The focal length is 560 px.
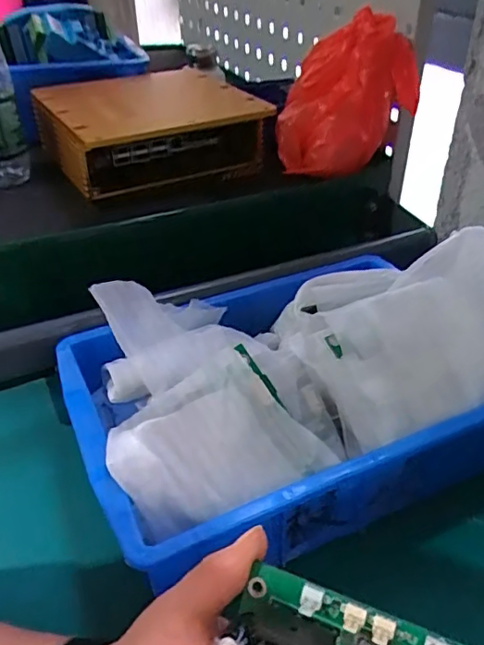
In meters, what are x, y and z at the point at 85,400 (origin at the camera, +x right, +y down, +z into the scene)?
(-0.101, 0.050, 0.361)

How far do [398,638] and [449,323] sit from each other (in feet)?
0.618

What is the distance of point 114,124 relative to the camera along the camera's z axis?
1.576 feet

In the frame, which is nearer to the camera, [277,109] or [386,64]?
[386,64]

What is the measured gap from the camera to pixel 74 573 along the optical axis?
14.24 inches

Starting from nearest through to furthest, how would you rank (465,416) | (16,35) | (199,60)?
(465,416) → (16,35) → (199,60)

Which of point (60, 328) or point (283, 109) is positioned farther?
point (283, 109)

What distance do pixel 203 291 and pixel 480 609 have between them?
29.3 cm

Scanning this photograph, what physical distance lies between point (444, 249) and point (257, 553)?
0.898ft

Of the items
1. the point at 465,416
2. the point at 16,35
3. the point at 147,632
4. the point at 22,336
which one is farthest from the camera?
the point at 16,35

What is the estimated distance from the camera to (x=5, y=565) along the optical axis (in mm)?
360

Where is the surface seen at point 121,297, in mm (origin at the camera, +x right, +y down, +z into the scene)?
(-75, -16, 348)

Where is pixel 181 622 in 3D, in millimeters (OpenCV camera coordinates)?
(-25, 124, 229)

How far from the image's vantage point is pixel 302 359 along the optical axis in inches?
14.32

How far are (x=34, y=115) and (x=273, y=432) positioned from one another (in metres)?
0.378

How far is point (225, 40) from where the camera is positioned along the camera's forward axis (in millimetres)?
828

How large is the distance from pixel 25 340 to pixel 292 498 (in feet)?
0.758

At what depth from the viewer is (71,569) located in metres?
0.362

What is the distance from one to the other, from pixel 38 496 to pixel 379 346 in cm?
27.1

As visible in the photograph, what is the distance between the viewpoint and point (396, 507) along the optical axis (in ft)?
1.269

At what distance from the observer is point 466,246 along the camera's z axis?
40.2 centimetres

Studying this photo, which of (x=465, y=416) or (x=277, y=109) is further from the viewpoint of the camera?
(x=277, y=109)

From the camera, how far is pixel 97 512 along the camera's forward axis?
39.4cm
